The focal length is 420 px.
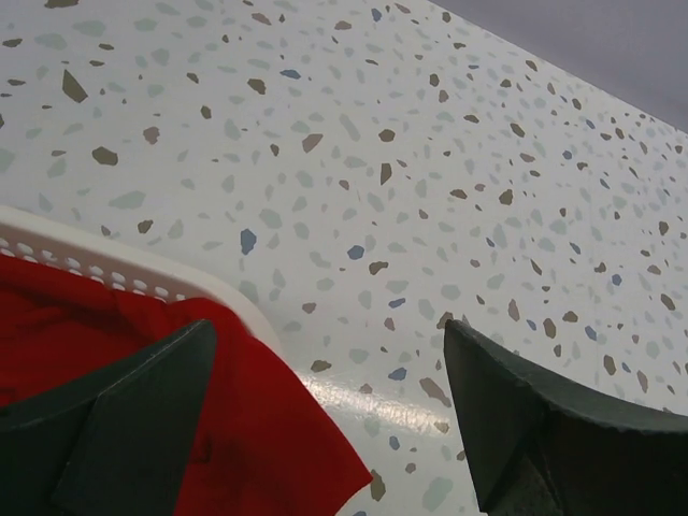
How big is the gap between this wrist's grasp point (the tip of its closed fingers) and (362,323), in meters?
0.18

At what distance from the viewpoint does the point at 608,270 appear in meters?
0.44

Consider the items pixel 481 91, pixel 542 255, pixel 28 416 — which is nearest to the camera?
pixel 28 416

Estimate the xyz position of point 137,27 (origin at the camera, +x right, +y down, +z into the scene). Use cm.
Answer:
(-18.8, -20.6, 36.5)

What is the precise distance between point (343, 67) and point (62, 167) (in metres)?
0.27

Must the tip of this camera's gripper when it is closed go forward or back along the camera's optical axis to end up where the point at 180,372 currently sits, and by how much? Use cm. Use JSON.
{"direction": "back", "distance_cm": 3.1}

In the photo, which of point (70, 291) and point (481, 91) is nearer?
point (70, 291)

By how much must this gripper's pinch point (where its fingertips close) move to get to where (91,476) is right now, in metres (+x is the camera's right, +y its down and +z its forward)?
(-0.040, 0.016, -0.071)

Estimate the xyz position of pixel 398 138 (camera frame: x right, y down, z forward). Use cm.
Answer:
(4.7, -12.2, 41.5)

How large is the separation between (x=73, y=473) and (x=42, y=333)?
19.6 cm

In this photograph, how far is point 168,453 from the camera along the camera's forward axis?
10.9 cm

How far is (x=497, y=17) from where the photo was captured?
547mm

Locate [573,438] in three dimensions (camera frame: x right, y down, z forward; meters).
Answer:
(0.035, 0.028, 0.065)

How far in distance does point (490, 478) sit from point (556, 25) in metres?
0.62

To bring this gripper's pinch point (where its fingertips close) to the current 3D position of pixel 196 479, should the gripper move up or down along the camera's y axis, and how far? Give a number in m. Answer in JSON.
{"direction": "down", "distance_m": 0.089}

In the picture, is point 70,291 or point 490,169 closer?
point 70,291

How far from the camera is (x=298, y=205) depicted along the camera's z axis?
349mm

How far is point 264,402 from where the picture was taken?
200mm

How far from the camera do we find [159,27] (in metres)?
0.37

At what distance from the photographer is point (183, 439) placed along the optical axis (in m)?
0.12

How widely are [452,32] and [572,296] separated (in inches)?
13.55

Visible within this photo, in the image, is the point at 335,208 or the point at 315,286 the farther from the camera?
the point at 335,208

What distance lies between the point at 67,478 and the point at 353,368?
0.25m

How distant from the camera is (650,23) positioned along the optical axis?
51.9 cm

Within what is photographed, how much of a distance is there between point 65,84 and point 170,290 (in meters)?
0.22

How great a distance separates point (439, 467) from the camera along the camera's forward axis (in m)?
0.30

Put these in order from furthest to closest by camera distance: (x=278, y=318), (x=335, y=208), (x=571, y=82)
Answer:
1. (x=571, y=82)
2. (x=335, y=208)
3. (x=278, y=318)
